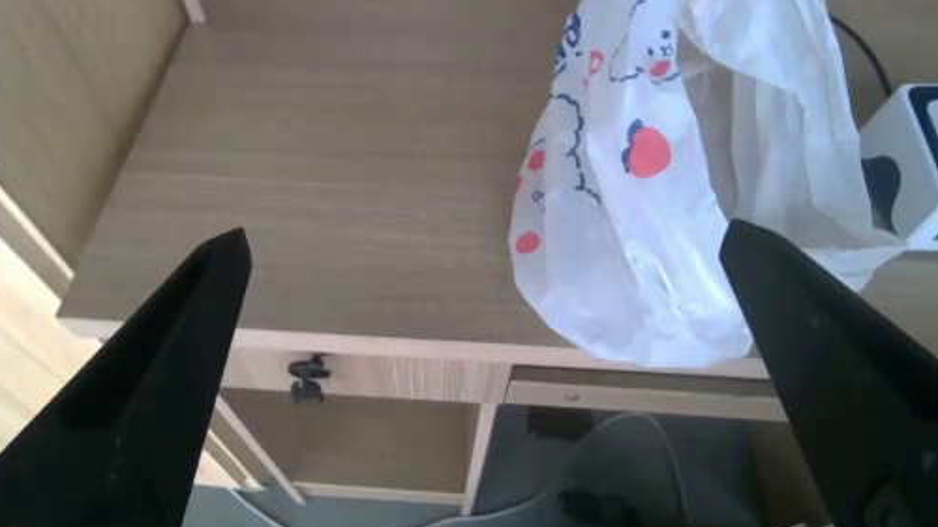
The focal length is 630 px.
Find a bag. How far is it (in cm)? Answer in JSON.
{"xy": [672, 167], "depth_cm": 32.1}
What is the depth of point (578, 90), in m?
0.386
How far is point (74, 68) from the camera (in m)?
0.462
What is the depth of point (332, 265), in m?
0.447
